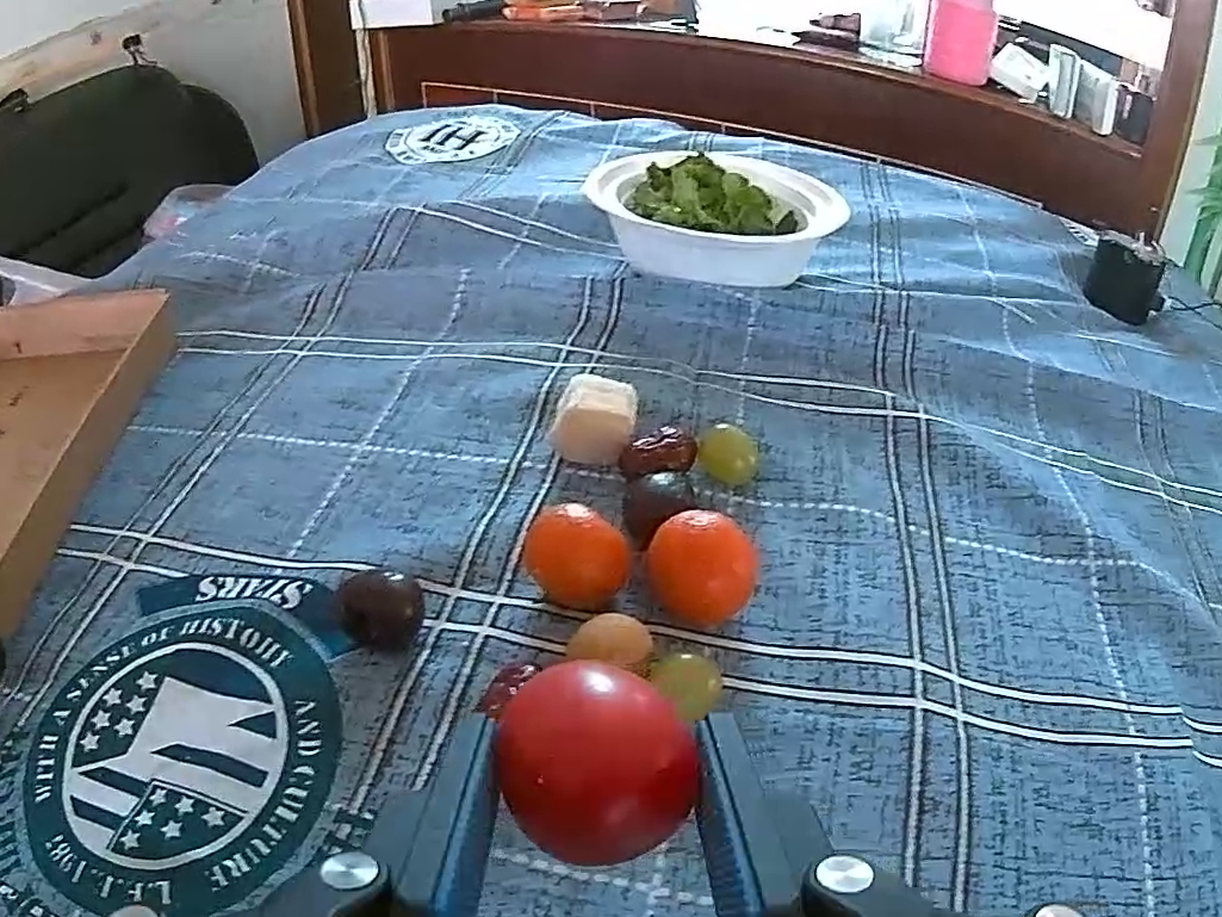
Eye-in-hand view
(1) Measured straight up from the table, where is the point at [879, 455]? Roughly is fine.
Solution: 0 millimeters
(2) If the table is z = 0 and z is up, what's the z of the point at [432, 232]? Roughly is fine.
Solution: 15 millimeters
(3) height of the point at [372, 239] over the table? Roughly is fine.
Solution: 16 millimeters
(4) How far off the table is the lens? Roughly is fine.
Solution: 186 millimeters
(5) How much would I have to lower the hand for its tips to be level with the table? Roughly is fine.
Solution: 67 millimeters
